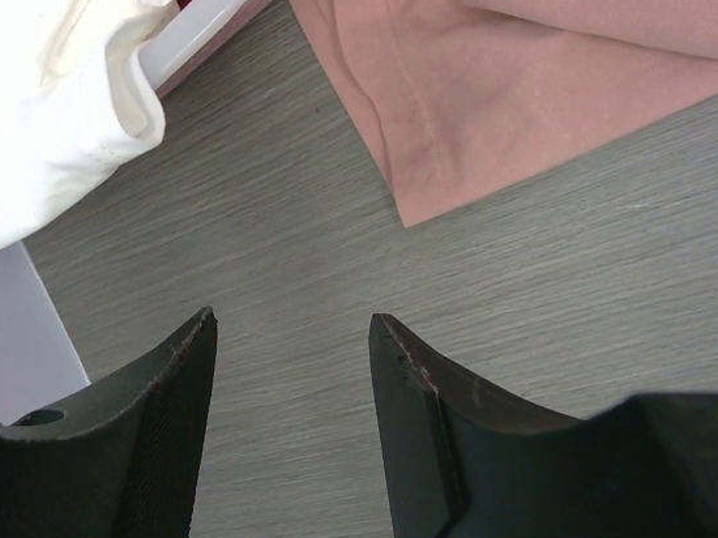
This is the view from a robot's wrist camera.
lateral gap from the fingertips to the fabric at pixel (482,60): right by 8.3 centimeters
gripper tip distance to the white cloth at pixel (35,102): 12.8 centimeters
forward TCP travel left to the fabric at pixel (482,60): 13.4 centimeters
